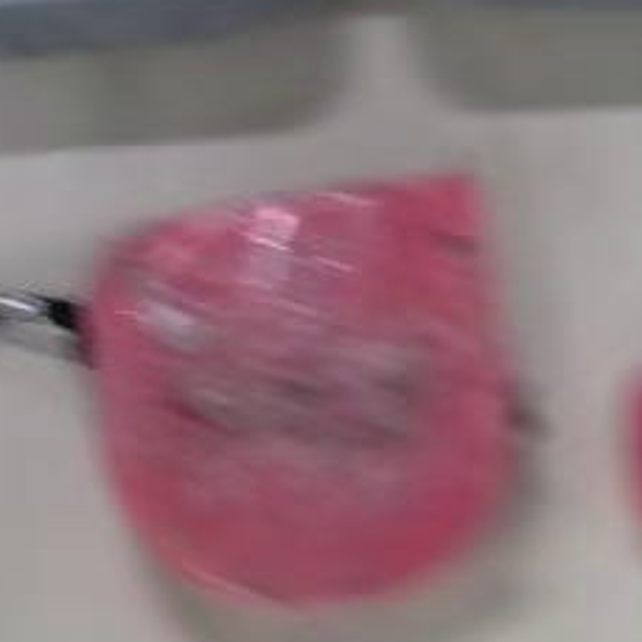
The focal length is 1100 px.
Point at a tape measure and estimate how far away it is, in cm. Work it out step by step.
Position in the image: (298, 393)
Opposite edges: (194, 211), (261, 601)
Size in the image = sqrt((261 - 194)^2 + (601 - 211)^2) = 396 px
True size: about 5.5 cm
Depth = focal length * true size / size in the image = 1100 * 5.5 / 396 = 15.3 cm
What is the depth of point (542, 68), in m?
0.175
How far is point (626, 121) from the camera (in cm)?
17.3
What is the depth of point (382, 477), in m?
0.146
